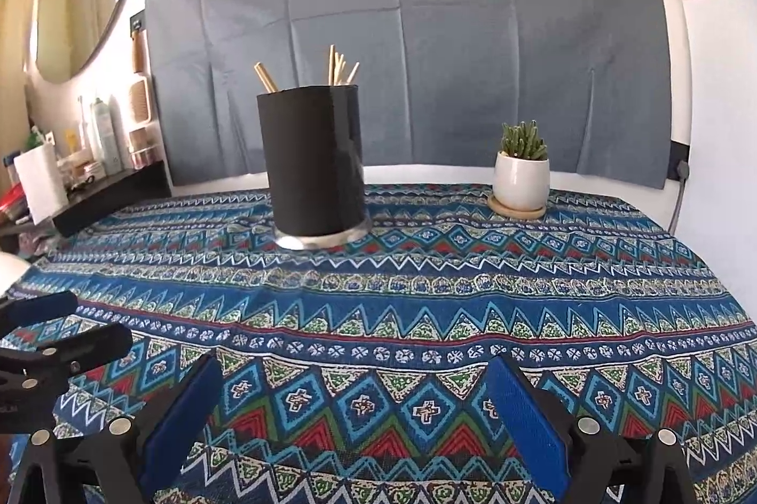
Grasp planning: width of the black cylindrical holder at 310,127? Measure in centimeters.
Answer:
9.9 cm
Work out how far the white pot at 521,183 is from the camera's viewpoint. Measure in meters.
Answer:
0.354 m
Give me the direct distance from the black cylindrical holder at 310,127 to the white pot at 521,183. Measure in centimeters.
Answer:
25.7 cm
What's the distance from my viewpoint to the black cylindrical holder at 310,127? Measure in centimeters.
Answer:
28.5 cm
